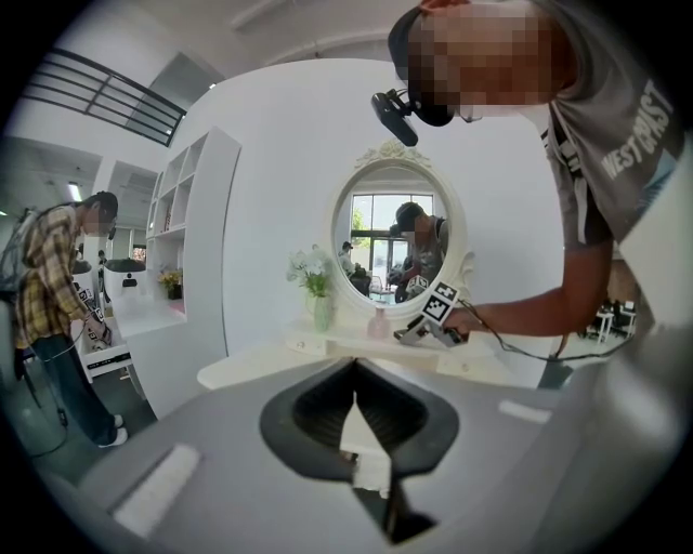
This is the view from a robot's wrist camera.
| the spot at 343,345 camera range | 59.1 cm |
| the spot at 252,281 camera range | 81.8 cm |
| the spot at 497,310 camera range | 30.2 cm |
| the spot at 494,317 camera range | 30.1 cm |
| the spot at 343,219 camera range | 67.8 cm |
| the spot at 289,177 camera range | 73.3 cm |
